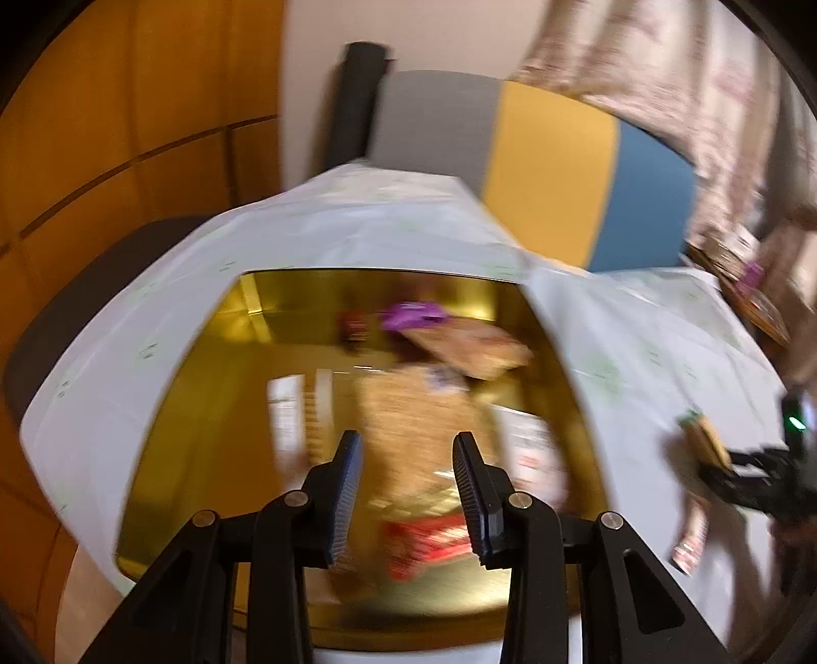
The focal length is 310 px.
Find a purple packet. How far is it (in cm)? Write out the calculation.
Location: (407, 314)
Endpoints: (382, 319), (444, 310)
Size in the image = √((444 - 382)² + (319 - 310)²) = 63 px
Actual size ≈ 5.3 cm
Depth = focal length × actual size / size in the image = 310 × 5.3 / 63 = 26.1 cm
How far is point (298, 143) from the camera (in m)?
1.088
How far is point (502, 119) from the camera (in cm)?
70.0
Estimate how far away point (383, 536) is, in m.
0.165
